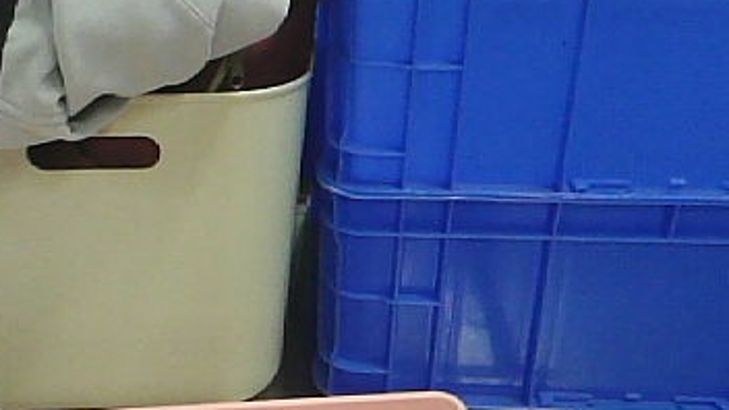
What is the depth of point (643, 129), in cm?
60.1
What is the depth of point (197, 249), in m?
0.625
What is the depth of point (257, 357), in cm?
67.3
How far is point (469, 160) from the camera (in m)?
0.608
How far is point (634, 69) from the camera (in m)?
0.587
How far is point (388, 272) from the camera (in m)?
0.646
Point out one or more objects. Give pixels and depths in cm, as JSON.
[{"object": "cream plastic basket", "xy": [143, 255], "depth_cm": 62.6}]
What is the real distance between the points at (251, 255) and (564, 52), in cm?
21.9
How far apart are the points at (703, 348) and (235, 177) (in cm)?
33.1
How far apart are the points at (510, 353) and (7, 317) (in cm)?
32.6
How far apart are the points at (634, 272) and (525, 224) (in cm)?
8.3
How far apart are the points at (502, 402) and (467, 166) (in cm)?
17.5
